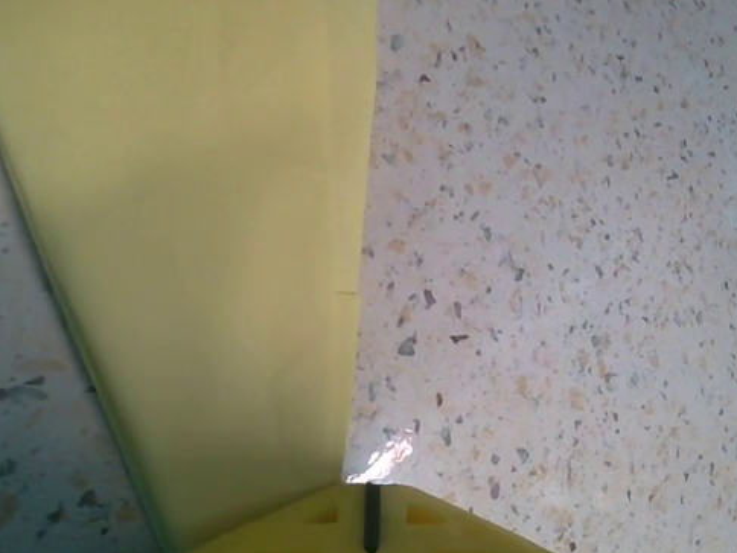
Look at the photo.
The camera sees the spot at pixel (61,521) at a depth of 0.072 m.
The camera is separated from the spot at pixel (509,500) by 0.115 m.
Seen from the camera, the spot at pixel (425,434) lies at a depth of 0.105 m.
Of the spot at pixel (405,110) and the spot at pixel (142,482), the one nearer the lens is the spot at pixel (142,482).
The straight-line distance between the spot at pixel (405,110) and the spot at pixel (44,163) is 0.060 m.
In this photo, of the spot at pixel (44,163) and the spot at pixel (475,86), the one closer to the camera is the spot at pixel (44,163).
